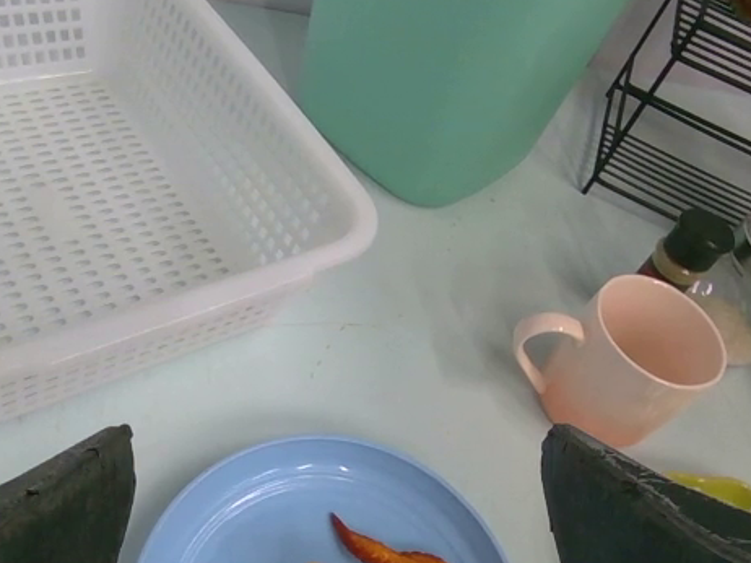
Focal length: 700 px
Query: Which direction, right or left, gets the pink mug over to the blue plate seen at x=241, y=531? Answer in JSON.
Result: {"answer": "left"}
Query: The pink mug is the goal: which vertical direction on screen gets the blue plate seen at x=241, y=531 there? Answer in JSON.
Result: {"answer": "up"}
